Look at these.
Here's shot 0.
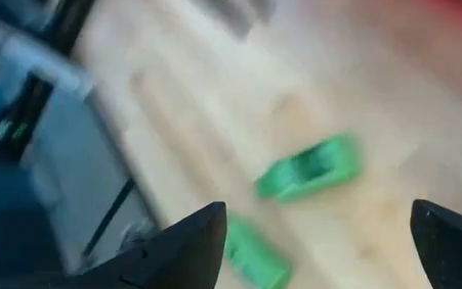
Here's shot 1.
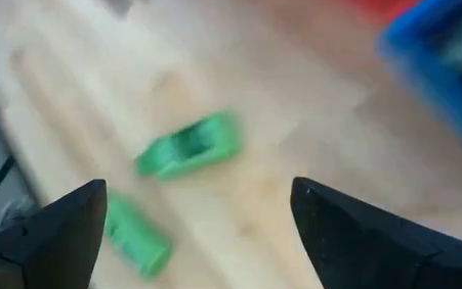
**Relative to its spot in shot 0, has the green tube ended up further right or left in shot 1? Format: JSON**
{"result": "left"}

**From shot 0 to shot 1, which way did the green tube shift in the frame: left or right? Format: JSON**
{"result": "left"}

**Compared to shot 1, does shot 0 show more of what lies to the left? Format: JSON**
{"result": "yes"}

